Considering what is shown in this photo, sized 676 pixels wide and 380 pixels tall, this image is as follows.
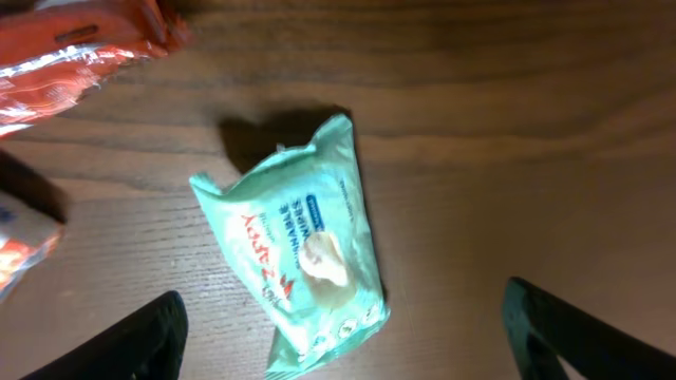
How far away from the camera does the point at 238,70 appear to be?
160 millimetres

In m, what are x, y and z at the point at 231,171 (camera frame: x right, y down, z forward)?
(-0.053, -0.009, 0.175)

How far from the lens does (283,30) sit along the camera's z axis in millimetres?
158

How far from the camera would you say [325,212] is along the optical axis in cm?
15.2

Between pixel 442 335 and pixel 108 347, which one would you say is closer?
pixel 108 347

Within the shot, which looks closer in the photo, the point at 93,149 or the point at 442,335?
the point at 93,149

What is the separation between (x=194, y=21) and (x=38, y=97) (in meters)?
0.07

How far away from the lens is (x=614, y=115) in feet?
0.65

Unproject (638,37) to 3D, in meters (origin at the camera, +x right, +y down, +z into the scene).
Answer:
(0.164, -0.082, 0.184)

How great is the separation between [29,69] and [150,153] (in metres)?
0.06

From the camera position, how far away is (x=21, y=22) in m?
0.12

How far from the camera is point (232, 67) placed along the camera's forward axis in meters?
0.16

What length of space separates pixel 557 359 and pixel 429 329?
157 millimetres

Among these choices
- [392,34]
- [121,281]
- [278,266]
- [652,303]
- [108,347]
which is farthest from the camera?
[652,303]

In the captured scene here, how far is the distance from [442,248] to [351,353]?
0.305 feet

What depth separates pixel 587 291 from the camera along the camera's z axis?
24.2 cm

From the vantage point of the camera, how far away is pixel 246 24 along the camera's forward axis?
155mm

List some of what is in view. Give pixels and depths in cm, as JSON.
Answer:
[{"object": "pack", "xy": [296, 259], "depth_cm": 14.7}]
